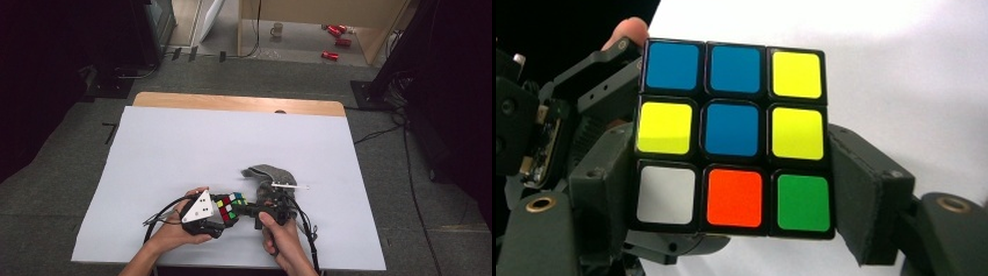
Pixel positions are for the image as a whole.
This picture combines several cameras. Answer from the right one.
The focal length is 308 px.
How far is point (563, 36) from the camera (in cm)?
98.3
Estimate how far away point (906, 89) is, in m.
0.123
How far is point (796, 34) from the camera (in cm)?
19.1
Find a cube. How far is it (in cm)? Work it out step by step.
Position in the image: (734, 137)
Opposite edges: (636, 134), (827, 143)
Apparent span = √((827 − 636)² + (143 − 134)²) = 191 px
Real span ≈ 5.3 cm
Distance from the camera = focal length × real span ÷ apparent span = 308 × 5.3 ÷ 191 = 8.5 cm
